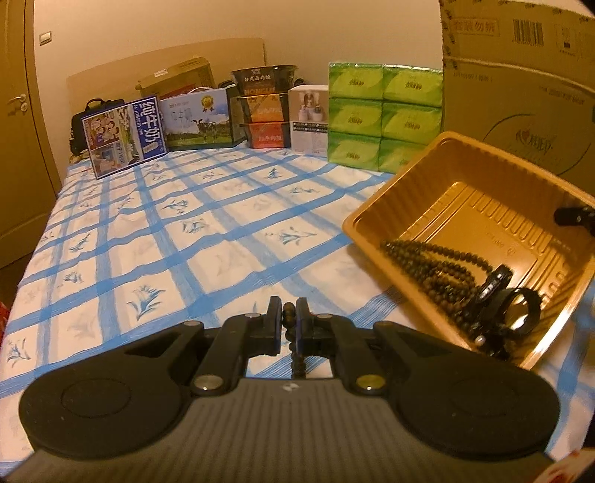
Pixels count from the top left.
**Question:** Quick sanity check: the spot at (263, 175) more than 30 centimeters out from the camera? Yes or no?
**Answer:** yes

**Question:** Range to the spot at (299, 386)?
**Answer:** Looks like 5.9 centimeters.

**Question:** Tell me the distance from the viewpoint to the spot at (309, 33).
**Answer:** Close to 132.7 centimeters.

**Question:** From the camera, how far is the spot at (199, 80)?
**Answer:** I'd say 134.4 centimeters.

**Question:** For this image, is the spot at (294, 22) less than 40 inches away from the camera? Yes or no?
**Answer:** no

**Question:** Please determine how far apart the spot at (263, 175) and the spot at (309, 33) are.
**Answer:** 128.2 centimeters

